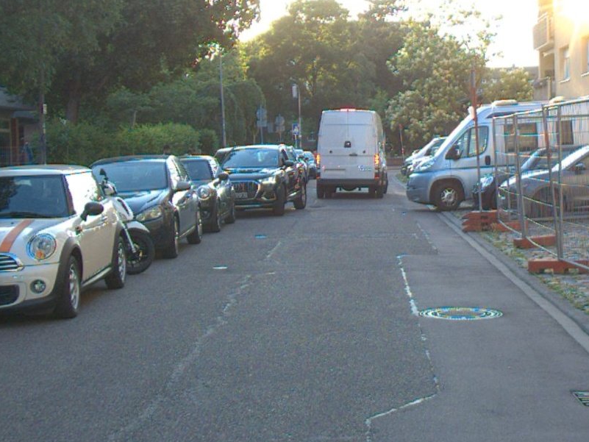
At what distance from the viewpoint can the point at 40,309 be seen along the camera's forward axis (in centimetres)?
1142

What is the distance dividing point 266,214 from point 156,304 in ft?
54.7

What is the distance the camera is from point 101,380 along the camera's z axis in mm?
8382

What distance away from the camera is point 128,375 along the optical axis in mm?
8586

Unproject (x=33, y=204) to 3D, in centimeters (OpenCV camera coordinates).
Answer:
(-300, -19, 1404)

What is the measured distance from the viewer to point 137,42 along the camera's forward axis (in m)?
39.5

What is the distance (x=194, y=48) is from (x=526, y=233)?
939 inches

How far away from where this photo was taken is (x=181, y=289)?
45.7 ft

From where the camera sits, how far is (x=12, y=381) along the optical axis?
28.2 feet

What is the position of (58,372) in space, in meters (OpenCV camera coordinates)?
(-1.71, 1.05, 8.94)

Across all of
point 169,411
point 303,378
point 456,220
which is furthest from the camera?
point 456,220

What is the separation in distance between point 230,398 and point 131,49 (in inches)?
1156

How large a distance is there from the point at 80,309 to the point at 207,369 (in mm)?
3491

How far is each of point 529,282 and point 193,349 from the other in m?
5.56

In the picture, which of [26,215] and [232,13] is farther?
[232,13]

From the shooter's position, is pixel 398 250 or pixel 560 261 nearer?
pixel 560 261

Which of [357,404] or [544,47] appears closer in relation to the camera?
[357,404]

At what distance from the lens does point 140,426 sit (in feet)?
22.6

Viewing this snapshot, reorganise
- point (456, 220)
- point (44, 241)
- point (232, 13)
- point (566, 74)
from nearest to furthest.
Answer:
point (44, 241), point (456, 220), point (232, 13), point (566, 74)

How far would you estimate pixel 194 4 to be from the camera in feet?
124

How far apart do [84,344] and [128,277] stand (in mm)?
4453

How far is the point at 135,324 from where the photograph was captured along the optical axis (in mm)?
11080

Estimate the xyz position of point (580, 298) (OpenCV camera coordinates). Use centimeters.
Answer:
(294, 77, 1207)
